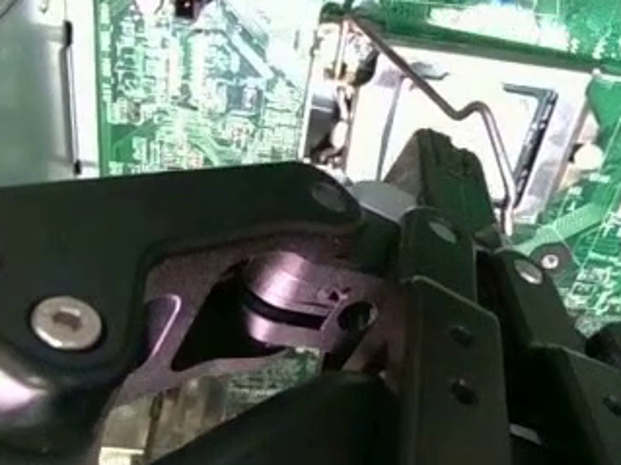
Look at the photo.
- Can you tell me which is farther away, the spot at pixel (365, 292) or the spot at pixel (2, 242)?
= spot at pixel (365, 292)
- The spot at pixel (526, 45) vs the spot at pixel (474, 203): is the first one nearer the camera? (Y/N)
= N
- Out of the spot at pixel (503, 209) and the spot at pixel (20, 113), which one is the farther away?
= spot at pixel (503, 209)
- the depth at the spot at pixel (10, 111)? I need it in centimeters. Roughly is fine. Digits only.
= 17
